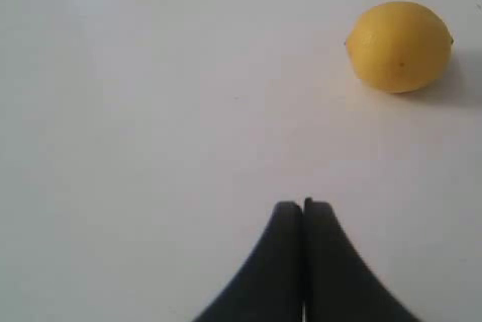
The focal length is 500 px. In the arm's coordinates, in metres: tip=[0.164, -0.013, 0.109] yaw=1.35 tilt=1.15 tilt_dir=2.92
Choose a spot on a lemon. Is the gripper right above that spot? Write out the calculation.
Lemon: at (398, 48)
Where the gripper would land: below the image
Offset right in the image ≈ 0.056 m
Offset up in the image ≈ 0.160 m
Image right, in the arm's axes = (cos(yaw), sin(yaw)) = (cos(1.35), sin(1.35)) = (0.219, 0.976)
Image up, in the arm's axes = (-sin(yaw), cos(yaw)) = (-0.976, 0.219)
Move = offset right * image right + offset up * image up = 0.056 * (0.219, 0.976) + 0.160 * (-0.976, 0.219) = (-0.144, 0.090) m
Goal = tip + move = (0.164, -0.013) + (-0.144, 0.090) = (0.020, 0.077) m
Distance to move = sqrt((-0.144)^2 + 0.090^2) = 0.170 m
Lined up (within 0.02 m)? 0.170 >= 0.02, so no
